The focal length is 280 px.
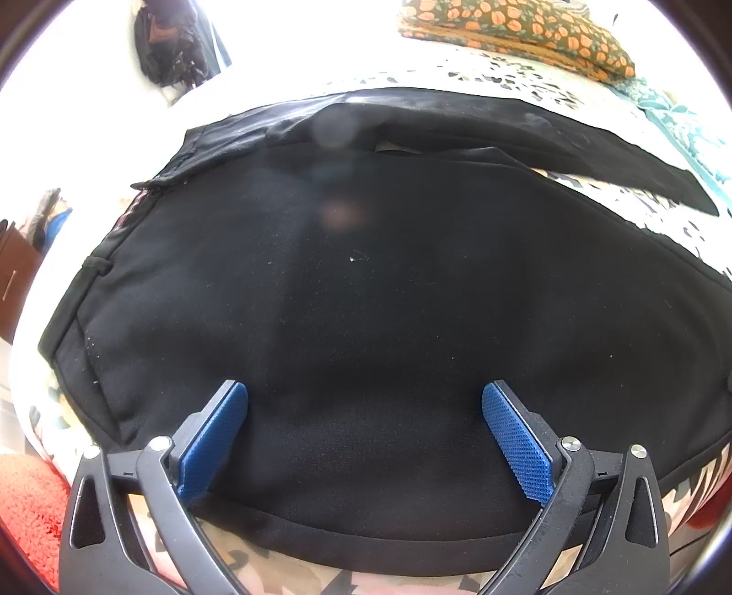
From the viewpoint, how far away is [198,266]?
0.14 m

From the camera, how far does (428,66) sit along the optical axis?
0.39 m

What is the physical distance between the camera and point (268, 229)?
14.2 centimetres

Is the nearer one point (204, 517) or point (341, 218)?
point (204, 517)

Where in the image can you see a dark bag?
(179,41)

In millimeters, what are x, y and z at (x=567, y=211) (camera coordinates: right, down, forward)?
(128, -57, 134)

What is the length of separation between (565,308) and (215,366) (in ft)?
0.54

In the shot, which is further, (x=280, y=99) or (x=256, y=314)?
(x=280, y=99)

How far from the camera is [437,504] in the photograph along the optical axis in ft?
0.26

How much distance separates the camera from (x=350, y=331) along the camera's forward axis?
11.4cm

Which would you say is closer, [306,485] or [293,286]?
[306,485]

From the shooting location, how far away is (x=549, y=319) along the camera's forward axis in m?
0.11

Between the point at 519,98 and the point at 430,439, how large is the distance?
0.48m

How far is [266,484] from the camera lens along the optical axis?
0.09 m

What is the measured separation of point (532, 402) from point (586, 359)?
0.120 ft

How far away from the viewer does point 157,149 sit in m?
0.32

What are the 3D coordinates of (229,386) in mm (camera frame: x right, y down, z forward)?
(-51, 32, 98)

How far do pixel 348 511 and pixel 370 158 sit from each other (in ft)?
0.61
